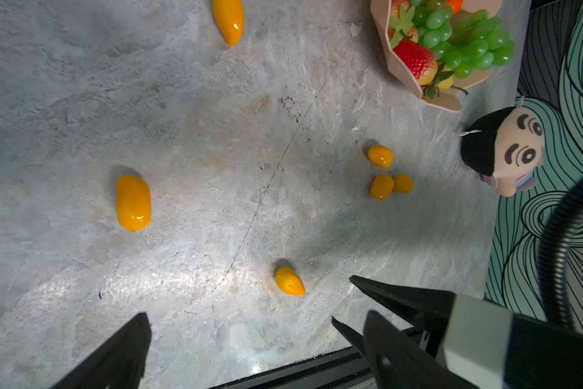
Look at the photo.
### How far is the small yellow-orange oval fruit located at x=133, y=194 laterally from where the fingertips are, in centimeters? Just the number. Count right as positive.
-9.2

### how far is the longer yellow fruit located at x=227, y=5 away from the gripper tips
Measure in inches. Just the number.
8.5

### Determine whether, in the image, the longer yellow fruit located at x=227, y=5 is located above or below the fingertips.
above

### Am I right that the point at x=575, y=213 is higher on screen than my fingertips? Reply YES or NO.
YES

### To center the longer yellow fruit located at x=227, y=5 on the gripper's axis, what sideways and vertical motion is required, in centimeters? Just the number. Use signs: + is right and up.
[-2.5, 13.2]

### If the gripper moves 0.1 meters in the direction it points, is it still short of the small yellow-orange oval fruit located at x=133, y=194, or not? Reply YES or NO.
NO

